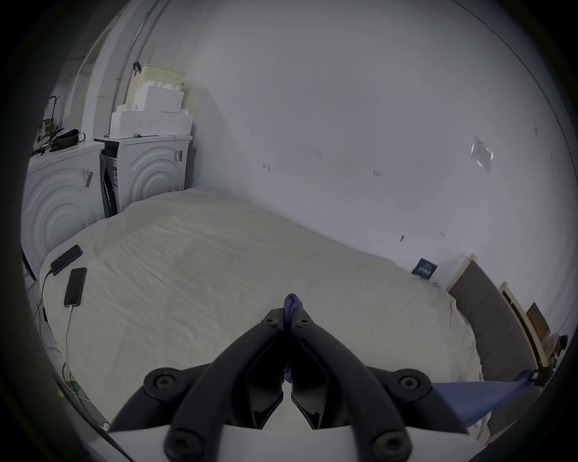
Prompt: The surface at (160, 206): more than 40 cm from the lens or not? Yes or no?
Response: Yes

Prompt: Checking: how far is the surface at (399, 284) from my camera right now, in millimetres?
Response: 804 mm from the camera.

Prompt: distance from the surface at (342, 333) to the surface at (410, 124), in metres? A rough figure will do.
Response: Around 1.10 m.

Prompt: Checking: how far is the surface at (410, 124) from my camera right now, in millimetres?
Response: I'd say 719 mm.

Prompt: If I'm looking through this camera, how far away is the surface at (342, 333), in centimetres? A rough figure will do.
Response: I'd say 47 cm.

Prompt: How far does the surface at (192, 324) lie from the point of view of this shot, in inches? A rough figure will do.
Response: Roughly 14 in.

